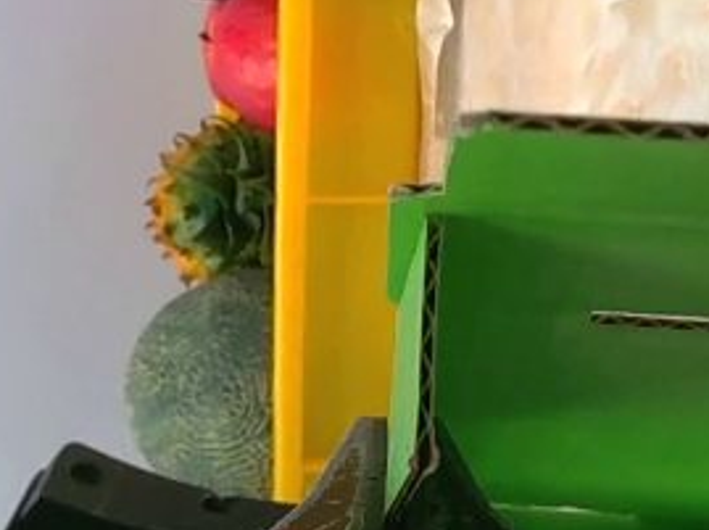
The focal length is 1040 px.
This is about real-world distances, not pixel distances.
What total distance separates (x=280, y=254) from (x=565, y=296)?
29.6cm

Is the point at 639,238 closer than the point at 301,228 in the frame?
Yes

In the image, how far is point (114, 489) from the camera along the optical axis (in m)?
0.249

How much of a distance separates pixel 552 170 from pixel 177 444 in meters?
0.386

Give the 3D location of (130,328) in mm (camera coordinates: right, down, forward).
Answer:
(-161, 46, 759)

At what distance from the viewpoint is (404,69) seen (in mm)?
435

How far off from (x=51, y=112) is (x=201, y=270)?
0.742 ft

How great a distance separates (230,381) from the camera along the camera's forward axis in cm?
46.8

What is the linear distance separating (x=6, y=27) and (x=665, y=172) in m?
0.661

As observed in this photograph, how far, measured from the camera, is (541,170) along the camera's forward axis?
117 mm

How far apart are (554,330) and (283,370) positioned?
30.3 cm

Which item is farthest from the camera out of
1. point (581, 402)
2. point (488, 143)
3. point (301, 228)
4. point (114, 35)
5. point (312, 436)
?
point (114, 35)

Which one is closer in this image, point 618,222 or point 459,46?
point 618,222

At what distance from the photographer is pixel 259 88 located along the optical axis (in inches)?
17.45

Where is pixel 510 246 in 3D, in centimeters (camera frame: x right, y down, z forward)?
(2.0, -0.2, 13.3)

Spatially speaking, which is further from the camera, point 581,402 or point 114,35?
point 114,35

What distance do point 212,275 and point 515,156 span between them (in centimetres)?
44.6

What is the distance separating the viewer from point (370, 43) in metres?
0.425

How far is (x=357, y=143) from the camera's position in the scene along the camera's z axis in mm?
435

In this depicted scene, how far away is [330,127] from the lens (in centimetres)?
42.7

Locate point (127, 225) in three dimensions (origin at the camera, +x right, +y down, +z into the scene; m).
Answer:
(-0.159, -0.027, 0.744)

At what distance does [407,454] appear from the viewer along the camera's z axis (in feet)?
0.391

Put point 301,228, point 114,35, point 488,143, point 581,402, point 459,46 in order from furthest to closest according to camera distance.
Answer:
1. point 114,35
2. point 301,228
3. point 459,46
4. point 581,402
5. point 488,143
